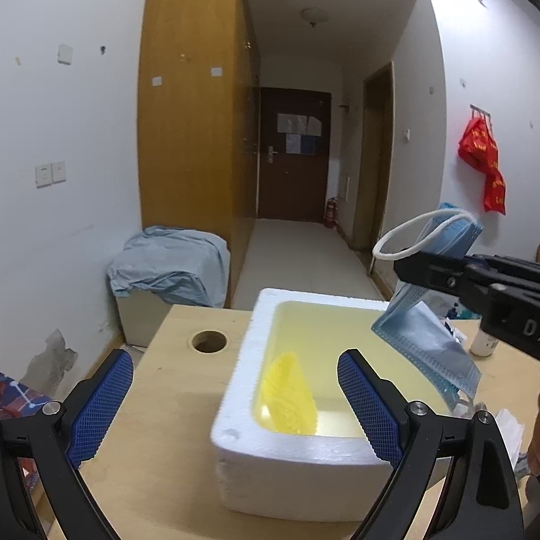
Is the grey cloth at (x=185, y=266) lost if only the right half of the frame is kept?

yes

Measuring x from the photo's centre, increasing to the right, is the blue face mask's horizontal error positive or negative?

positive

Of two statements, 'the blue face mask is left of the centre' and 'the blue face mask is right of the centre', which is false, the first or the second?

the first

